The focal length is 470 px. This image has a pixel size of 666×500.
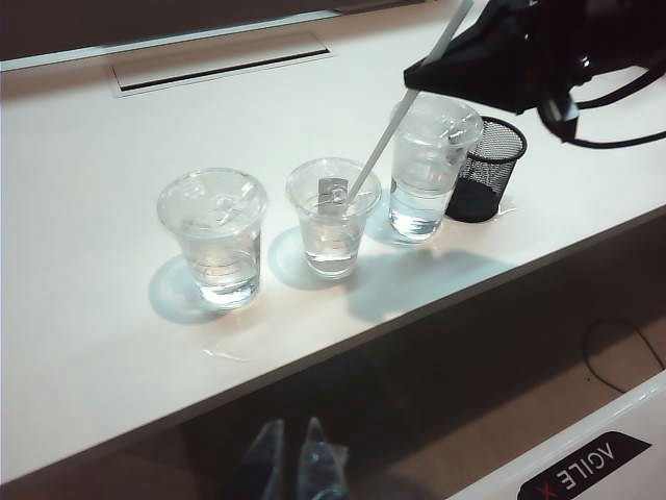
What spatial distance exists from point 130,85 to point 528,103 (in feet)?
2.231

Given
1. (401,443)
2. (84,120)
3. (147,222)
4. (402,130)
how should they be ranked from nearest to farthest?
1. (402,130)
2. (147,222)
3. (84,120)
4. (401,443)

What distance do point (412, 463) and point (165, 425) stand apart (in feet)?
2.710

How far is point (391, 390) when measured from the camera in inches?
48.12

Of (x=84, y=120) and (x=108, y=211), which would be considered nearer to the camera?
(x=108, y=211)

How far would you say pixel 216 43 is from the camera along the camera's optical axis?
0.897 metres

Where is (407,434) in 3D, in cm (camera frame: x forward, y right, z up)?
(114.8, 15.9, -44.5)

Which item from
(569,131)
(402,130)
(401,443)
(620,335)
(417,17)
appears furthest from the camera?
(620,335)

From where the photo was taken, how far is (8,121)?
2.292 feet

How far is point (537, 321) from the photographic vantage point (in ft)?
4.556

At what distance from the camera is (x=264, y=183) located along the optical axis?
0.632 metres

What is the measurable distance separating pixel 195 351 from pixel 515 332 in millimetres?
1113

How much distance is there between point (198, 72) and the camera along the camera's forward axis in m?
0.821

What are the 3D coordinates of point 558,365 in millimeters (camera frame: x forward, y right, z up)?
(1294, 590, -310)

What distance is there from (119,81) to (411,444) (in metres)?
0.978

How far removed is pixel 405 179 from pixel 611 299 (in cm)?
122.9

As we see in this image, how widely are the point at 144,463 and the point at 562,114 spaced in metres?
1.134

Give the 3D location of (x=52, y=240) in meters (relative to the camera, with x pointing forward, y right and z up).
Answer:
(0.549, -0.334, 0.013)

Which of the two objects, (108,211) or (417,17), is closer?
(108,211)

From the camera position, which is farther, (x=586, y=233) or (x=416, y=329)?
(x=416, y=329)

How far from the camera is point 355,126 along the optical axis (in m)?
0.734

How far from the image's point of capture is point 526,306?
4.668 feet

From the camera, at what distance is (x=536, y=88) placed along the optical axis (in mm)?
315
